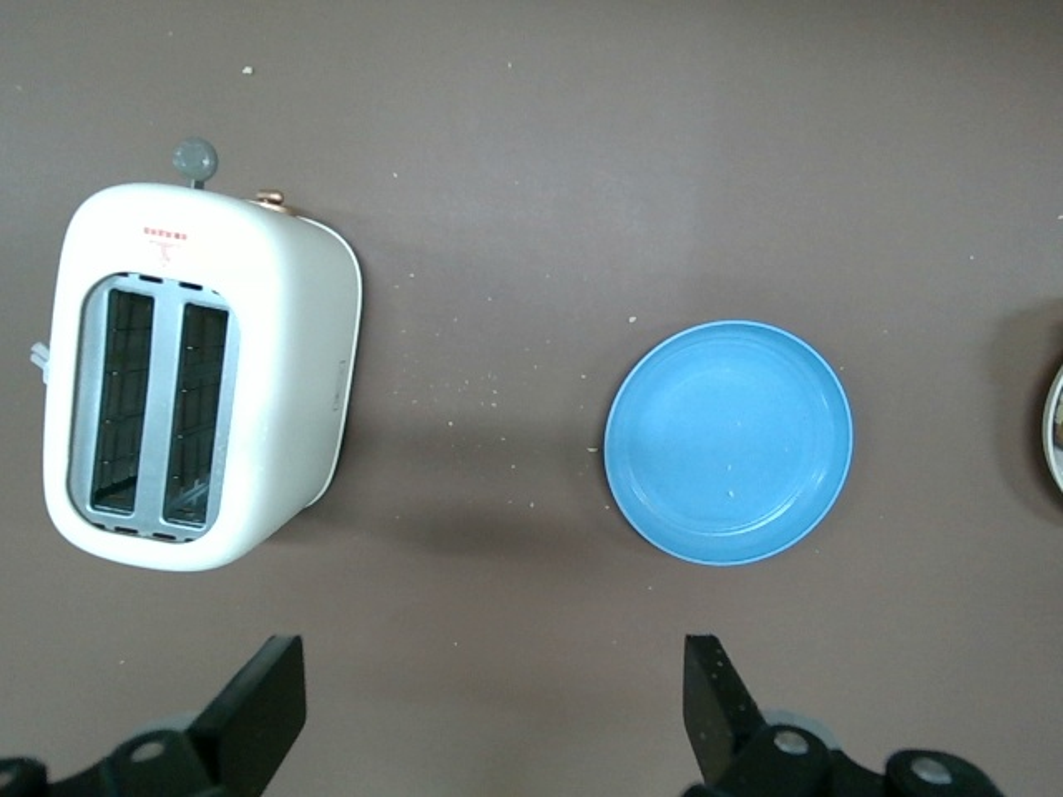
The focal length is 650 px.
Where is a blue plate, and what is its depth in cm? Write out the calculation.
Position in the image: (728, 430)
Edges: (639, 531), (817, 354)
Apparent size = √((817 - 639)² + (531 - 354)²) = 251 px
True size ≈ 19.8 cm
Distance from the camera = focal length · true size / apparent size = 650 · 19.8 / 251 = 51.3 cm
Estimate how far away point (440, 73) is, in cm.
48.6
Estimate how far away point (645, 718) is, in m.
0.571
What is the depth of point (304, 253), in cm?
39.2
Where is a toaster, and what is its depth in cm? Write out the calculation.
Position in the image: (196, 357)
Edges: (159, 567), (221, 194)
Apparent size = √((221 - 159)² + (567 - 194)²) = 378 px
True size ≈ 21.6 cm
Distance from the camera = focal length · true size / apparent size = 650 · 21.6 / 378 = 37.1 cm
